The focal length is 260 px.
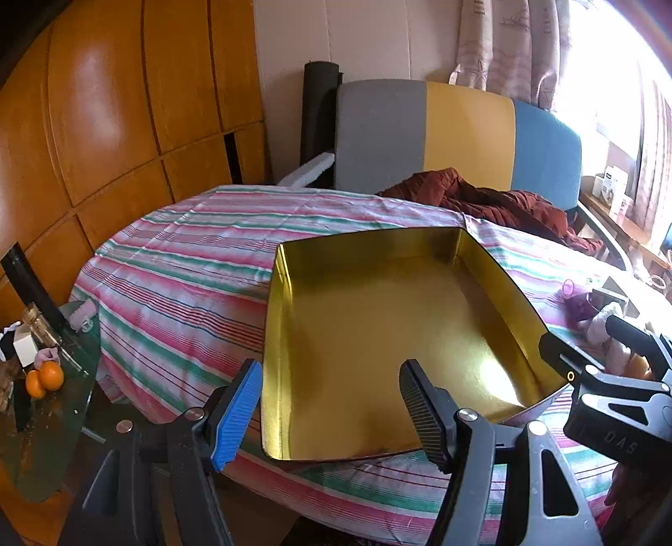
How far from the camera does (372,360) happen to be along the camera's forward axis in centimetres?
24.7

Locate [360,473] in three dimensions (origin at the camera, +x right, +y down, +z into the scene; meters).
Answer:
(0.024, 0.140, 0.167)

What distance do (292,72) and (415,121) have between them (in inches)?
28.80

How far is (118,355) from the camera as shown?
0.262 m

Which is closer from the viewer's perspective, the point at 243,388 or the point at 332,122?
the point at 243,388

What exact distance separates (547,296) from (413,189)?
0.427 m

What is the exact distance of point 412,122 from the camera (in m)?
0.796

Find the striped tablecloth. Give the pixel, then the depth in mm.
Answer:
[177,269], 398 mm

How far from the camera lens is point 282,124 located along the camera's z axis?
1.181m

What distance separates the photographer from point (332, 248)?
344mm

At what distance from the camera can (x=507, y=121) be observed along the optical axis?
648 mm

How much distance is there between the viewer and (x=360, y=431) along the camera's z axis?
0.196 metres

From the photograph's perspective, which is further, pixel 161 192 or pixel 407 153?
pixel 407 153

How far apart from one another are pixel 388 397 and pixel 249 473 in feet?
0.463

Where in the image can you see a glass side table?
(55, 420)

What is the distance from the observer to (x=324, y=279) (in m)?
0.344

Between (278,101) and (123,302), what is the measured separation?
1296 millimetres

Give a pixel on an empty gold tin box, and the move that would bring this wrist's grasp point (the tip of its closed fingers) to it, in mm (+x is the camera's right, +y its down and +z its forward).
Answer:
(378, 336), offset (51, 10, 138)

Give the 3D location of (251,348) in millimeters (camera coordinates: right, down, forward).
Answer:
(-86, 59, 268)

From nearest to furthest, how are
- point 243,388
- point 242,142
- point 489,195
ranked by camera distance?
point 243,388 < point 489,195 < point 242,142
